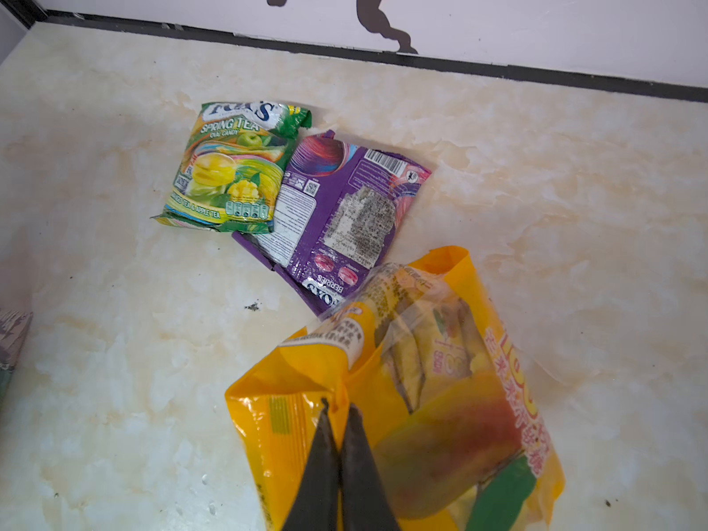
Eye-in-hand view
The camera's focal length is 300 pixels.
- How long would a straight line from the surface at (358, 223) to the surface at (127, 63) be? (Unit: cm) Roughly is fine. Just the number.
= 41
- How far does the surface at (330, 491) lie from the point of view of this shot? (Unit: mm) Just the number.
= 64
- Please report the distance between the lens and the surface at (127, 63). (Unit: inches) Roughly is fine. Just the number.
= 15
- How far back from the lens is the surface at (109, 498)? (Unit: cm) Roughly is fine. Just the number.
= 23
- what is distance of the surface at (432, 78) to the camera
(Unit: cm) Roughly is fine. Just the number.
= 33
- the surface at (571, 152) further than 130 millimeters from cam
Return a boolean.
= true
